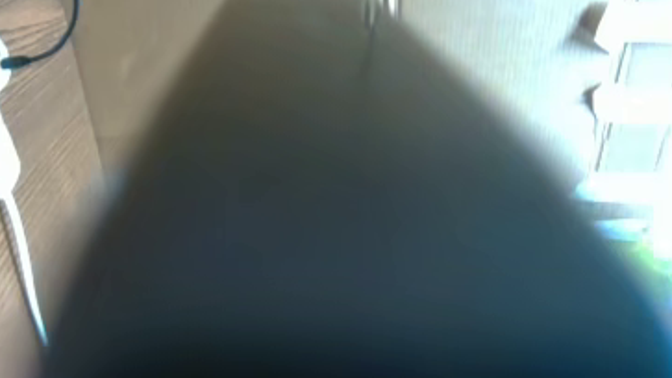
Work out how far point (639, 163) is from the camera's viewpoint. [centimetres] 97.5
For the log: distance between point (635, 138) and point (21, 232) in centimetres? 84.8
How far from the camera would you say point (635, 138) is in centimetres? 95.3
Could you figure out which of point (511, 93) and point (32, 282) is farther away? point (511, 93)
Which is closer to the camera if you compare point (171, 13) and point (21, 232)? point (21, 232)
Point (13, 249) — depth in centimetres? 58.4
